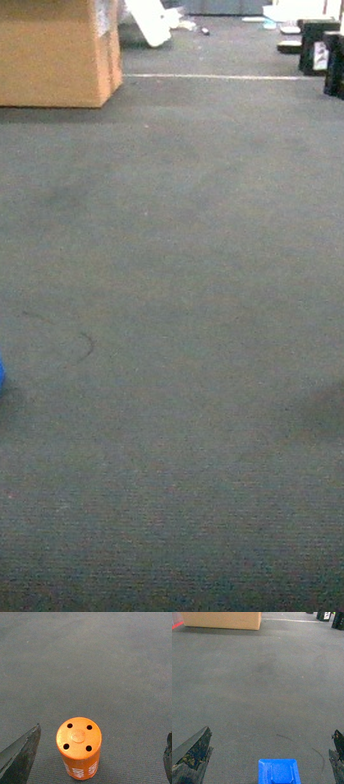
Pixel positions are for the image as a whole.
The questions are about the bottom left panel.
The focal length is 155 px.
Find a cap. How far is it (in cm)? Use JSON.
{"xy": [78, 745], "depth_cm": 14.5}
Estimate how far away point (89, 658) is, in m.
0.40
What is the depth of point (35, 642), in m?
0.47
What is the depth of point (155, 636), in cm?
48.7
